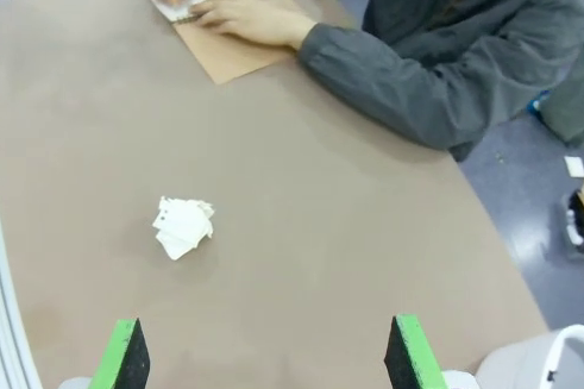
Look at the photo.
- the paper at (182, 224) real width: 6 cm
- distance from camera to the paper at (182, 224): 45 cm
